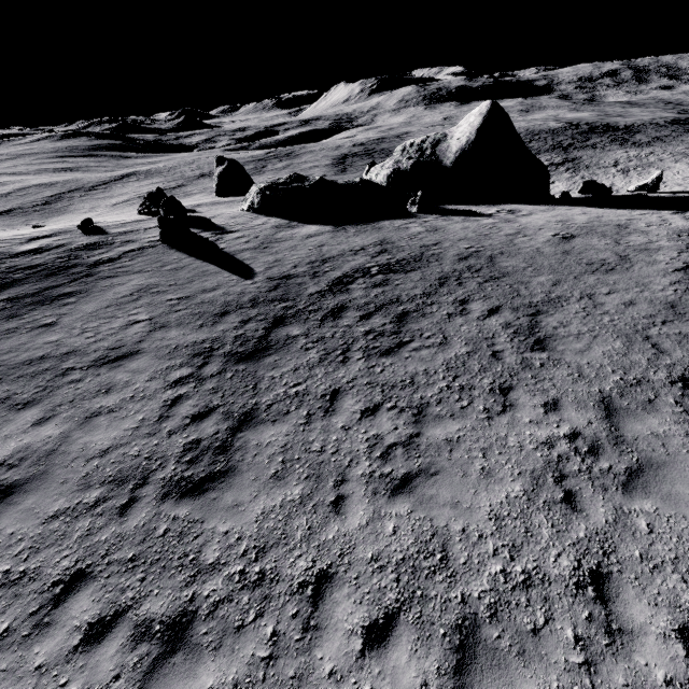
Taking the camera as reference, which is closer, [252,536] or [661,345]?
[252,536]

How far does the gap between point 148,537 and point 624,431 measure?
31.2 ft

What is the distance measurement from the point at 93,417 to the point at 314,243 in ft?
38.6

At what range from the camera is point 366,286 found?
42.8 ft

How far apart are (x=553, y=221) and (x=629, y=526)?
16434 millimetres

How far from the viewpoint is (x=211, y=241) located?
707 inches

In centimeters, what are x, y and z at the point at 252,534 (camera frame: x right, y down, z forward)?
(-162, 334, 606)

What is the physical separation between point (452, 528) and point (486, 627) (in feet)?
4.45

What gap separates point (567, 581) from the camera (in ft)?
16.8

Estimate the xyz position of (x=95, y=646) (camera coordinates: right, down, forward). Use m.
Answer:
(-3.59, 4.35, 4.96)

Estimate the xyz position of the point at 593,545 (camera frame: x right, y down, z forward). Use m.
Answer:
(3.96, 3.19, 5.47)

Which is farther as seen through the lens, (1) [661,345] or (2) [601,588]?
(1) [661,345]

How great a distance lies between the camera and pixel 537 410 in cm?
775

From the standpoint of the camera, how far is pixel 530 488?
632cm

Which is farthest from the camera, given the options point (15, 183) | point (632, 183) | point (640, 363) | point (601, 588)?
point (15, 183)

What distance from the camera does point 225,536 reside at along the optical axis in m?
6.07

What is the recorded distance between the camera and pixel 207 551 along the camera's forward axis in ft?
19.3

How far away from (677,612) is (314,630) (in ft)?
16.4

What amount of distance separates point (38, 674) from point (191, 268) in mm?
13461

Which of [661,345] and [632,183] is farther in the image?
[632,183]

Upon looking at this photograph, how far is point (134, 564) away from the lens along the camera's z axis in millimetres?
5816

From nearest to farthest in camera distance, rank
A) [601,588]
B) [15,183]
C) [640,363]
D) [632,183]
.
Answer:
[601,588]
[640,363]
[632,183]
[15,183]

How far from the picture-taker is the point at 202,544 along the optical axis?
600cm
